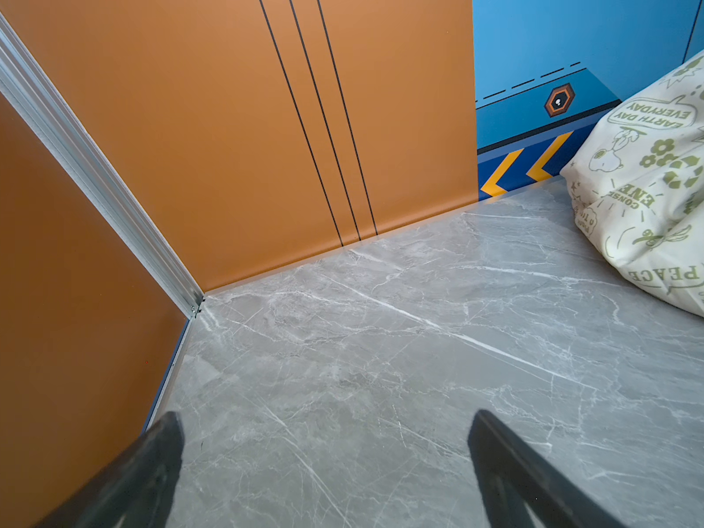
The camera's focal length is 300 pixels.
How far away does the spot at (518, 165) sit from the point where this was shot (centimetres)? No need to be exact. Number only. 56
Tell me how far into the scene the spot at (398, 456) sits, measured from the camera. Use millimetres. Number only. 289
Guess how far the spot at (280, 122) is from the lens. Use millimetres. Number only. 463
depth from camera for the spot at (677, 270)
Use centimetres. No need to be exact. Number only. 29
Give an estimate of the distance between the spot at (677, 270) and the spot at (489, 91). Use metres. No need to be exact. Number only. 0.33
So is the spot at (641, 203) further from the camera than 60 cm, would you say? No.
